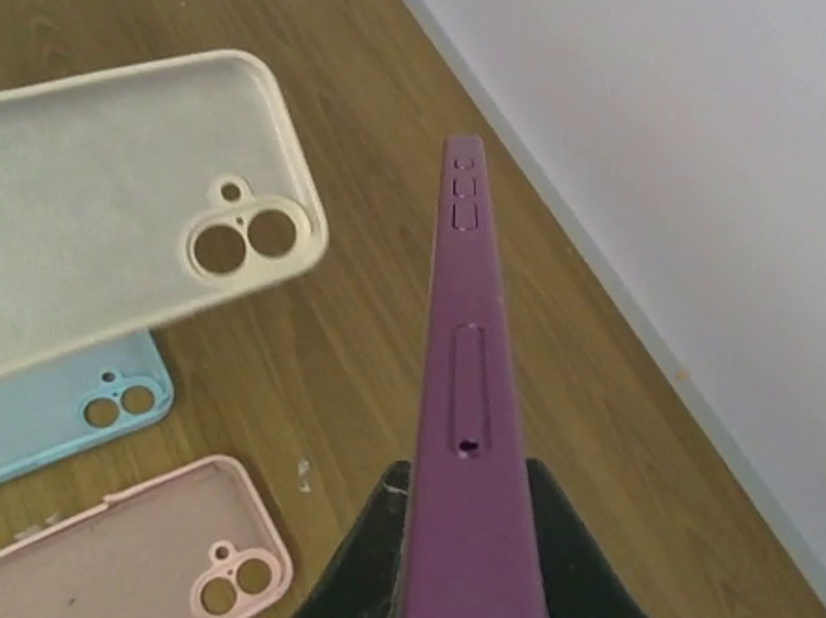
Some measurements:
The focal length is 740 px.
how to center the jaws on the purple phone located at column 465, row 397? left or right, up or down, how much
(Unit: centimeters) left: 0.0 cm, then up: 2.0 cm
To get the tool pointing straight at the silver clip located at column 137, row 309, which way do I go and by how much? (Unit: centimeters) no silver clip visible
